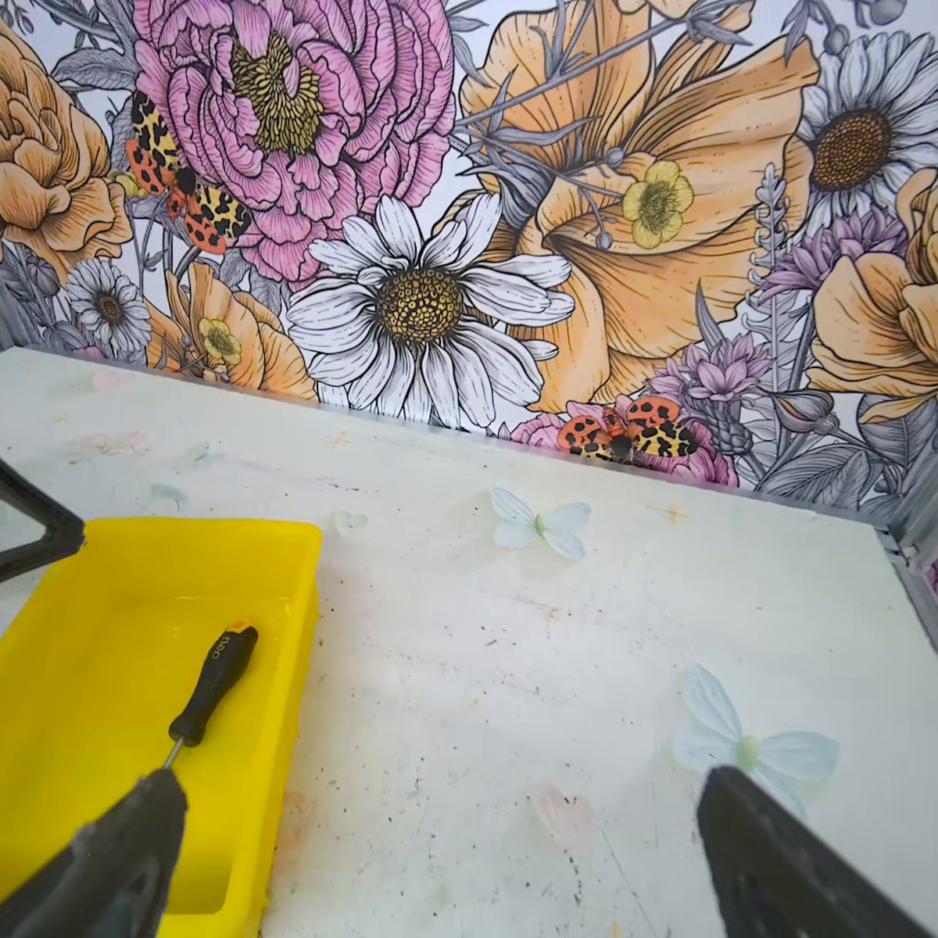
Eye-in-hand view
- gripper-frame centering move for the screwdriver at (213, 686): Left 15.3 centimetres and down 18.3 centimetres.
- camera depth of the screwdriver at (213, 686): 35.8 centimetres.
